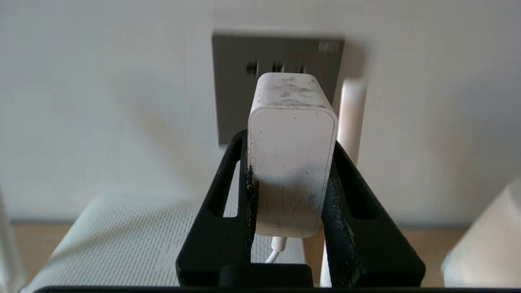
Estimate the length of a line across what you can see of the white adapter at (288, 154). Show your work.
True span ≈ 2.9 cm
Opposite edges: (248, 152), (332, 157)
Apparent span = √((332 - 248)² + (157 - 152)²) = 84 px
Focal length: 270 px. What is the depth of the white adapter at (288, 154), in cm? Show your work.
Depth = focal length × true span / apparent span = 270 × 2.9 / 84 = 9.3 cm
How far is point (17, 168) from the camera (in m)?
0.235
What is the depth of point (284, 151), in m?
0.092
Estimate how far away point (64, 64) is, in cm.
19.0
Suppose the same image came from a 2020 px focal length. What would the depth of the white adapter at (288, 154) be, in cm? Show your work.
Depth = focal length × true span / apparent span = 2020 × 2.9 / 84 = 69.7 cm
